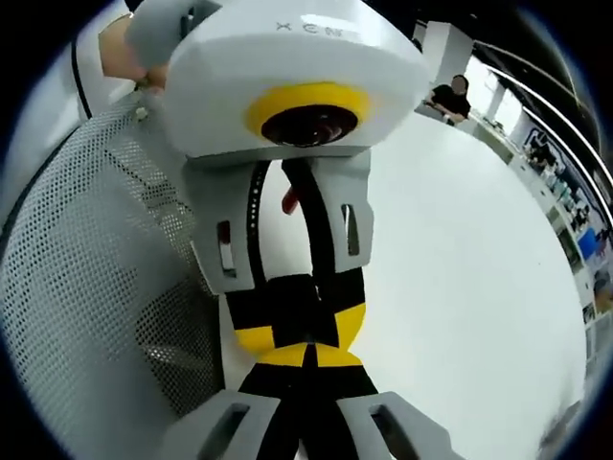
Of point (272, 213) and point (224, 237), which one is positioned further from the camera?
point (272, 213)

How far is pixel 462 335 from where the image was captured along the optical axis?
14.6 cm

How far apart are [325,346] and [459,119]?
233.8 centimetres

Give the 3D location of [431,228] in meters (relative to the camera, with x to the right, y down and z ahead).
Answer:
(0.157, -0.021, 0.223)

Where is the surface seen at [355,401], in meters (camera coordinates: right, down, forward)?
(0.016, 0.052, 0.051)

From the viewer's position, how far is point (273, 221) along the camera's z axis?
20.2 cm

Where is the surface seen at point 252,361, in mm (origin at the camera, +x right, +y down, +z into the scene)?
(-41, 86, 128)

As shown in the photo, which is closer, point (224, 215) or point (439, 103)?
point (224, 215)

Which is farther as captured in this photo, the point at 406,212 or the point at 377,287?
the point at 406,212

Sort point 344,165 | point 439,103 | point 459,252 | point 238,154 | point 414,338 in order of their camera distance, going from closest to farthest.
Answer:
point 238,154, point 344,165, point 414,338, point 459,252, point 439,103

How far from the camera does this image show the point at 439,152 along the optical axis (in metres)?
0.38

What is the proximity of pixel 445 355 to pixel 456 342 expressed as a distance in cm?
2.0

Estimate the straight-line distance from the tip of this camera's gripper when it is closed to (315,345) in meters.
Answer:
0.03

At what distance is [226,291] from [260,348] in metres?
0.04

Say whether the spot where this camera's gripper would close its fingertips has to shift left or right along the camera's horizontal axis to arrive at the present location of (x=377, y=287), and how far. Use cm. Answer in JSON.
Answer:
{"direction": "right", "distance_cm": 5.2}

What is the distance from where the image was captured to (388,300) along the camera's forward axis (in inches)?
6.55

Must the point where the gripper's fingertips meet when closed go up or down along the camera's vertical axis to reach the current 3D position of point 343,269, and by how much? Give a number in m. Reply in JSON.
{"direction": "up", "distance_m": 0.042}

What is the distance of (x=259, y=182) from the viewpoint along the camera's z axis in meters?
0.10

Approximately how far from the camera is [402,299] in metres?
0.17

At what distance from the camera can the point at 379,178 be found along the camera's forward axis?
0.874ft

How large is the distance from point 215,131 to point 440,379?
0.735 ft

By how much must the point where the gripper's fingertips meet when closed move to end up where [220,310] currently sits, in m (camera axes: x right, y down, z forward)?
(-0.082, -0.003, 0.020)

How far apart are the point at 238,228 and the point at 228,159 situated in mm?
33

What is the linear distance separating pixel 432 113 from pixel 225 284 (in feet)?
7.30

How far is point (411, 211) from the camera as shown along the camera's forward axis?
0.773ft

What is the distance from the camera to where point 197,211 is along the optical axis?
0.08 m

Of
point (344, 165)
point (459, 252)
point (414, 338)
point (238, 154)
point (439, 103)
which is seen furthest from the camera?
point (439, 103)
